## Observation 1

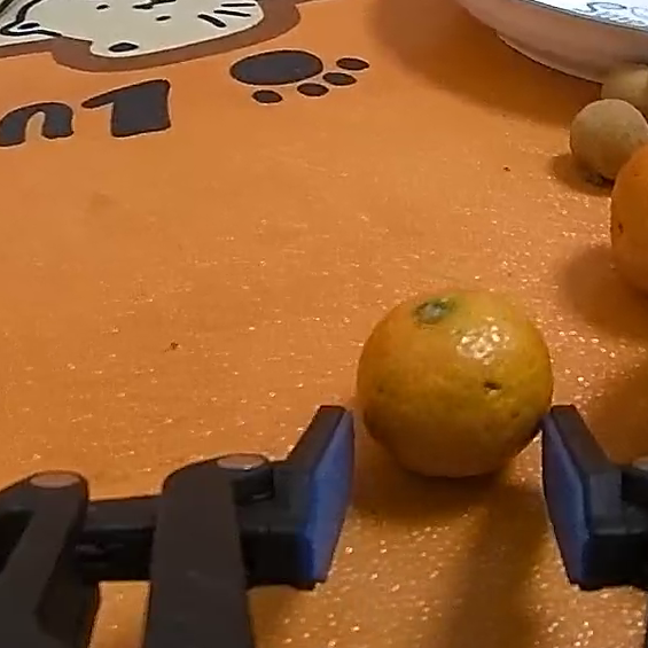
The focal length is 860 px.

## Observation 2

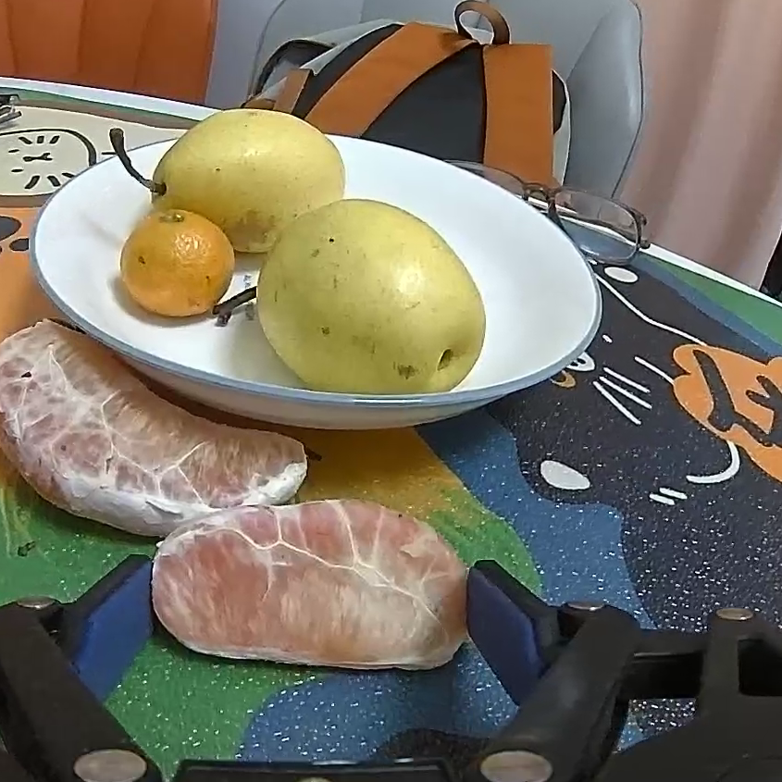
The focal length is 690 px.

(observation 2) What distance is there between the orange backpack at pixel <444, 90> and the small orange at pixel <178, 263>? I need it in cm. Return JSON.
{"value_cm": 52.7}
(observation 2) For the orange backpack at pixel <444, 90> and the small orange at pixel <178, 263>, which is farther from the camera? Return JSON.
{"value": "orange backpack"}
